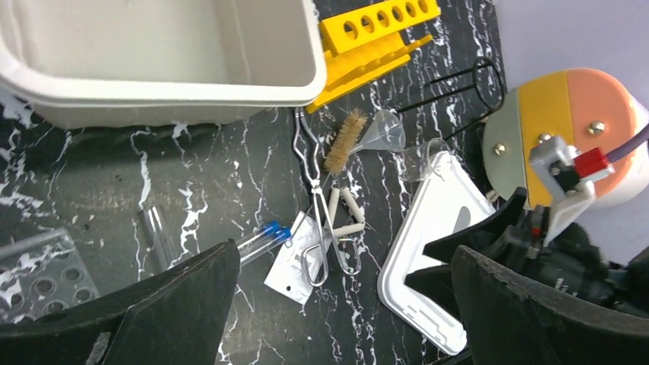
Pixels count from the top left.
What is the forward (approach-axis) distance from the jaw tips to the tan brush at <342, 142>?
28.2cm
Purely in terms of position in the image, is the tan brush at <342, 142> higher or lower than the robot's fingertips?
higher
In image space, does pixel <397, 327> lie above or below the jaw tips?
below
